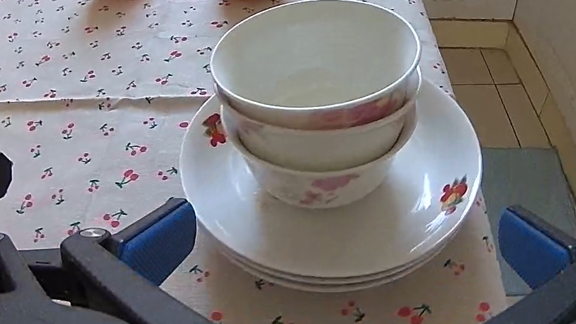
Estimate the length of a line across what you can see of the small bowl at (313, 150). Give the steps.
Physical size ≈ 8.6 cm
Edges: (229, 135), (402, 130)
Size in pixels = sqrt((402 - 229)^2 + (135 - 130)^2) = 173 px
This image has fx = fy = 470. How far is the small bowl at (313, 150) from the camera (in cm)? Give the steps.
Distance = focal length * physical size / size in pixels = 470 * 8.6 / 173 = 23.4 cm
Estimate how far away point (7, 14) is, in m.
0.48
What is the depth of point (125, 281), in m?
0.07
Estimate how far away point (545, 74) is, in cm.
110.4
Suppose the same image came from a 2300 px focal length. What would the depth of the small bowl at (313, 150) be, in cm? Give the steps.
Distance = focal length * physical size / size in pixels = 2300 * 8.6 / 173 = 114.3 cm
